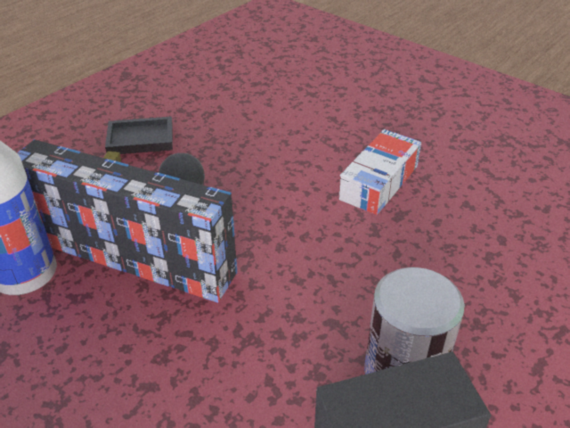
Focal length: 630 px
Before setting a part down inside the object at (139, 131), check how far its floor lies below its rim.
0.008m

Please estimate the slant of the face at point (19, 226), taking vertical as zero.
0 degrees

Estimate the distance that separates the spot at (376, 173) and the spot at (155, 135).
0.321m

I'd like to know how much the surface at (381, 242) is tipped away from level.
0 degrees

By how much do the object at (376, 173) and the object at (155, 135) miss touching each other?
0.244m

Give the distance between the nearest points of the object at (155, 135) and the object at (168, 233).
0.129m

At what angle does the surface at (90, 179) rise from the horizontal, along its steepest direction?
0 degrees

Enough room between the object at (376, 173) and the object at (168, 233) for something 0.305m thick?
no

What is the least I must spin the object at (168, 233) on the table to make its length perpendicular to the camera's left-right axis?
67 degrees

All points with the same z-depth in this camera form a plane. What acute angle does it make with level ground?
48 degrees

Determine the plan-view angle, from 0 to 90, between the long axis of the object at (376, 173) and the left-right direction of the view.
57 degrees

